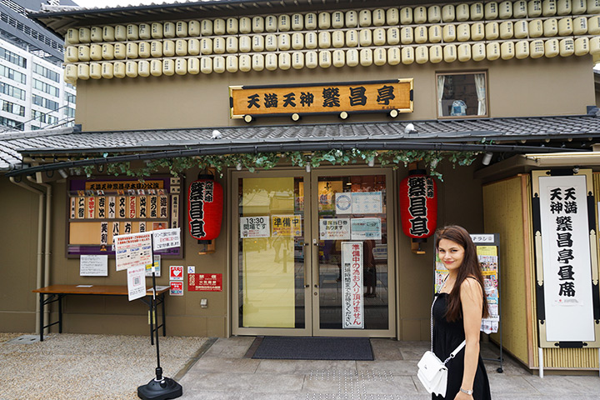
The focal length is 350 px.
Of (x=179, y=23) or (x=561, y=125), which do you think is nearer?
(x=561, y=125)

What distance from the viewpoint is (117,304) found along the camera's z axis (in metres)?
6.78

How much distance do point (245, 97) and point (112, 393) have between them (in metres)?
5.28

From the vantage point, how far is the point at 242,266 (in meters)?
6.79

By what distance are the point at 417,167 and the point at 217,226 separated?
355 cm

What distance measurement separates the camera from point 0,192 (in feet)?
23.0

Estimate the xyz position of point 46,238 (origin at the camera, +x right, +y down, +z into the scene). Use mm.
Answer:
(-4942, 755, 6910)

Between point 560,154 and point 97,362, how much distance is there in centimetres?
727

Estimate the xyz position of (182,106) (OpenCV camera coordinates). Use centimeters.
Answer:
(-239, -190, 719)

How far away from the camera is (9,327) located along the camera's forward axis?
274 inches

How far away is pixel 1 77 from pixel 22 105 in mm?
4468

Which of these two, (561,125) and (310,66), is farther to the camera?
(310,66)

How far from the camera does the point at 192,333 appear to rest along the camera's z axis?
6.66 meters

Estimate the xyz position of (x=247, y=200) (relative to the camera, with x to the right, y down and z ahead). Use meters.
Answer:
(-1.00, 0.01, 6.80)

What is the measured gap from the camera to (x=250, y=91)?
6.94m

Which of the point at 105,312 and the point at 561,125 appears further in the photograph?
the point at 105,312

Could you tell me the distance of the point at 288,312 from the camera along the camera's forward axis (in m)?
6.65

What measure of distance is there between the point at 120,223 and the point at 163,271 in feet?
4.08

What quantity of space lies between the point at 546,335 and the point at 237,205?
522 centimetres

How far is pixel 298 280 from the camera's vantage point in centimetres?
666

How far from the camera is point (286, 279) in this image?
264 inches
